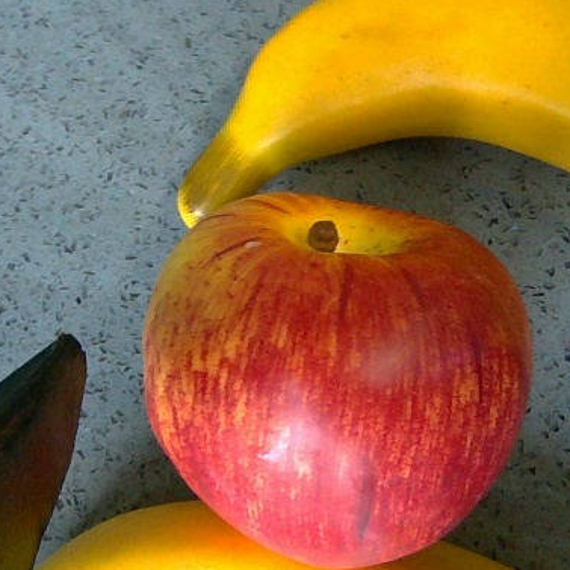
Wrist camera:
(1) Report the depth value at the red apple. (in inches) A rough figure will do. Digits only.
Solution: 4
